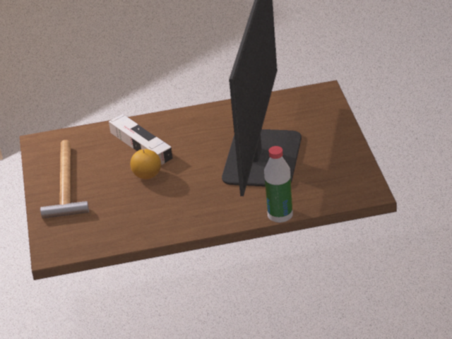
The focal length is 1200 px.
From the lens, the bottle at (278,186) is about 2.68 m away.
Ranking point (410,315) and the monitor at (253,104) by depth, the farther comes out as point (410,315).
From the look of it, the hammer at (65,189) is 2.86 m from the camera.
The camera's distance to the box at (139,138) comes out to 2.98 m.
A string stretched from the hammer at (65,189) to the bottle at (278,186) would measure 0.53 m.
In camera coordinates, point (316,78) has a depth of 4.34 m.
In camera coordinates, point (249,331) has a depth of 3.36 m.
Measured from the camera, the farther of point (237,140) and point (79,122) is point (79,122).
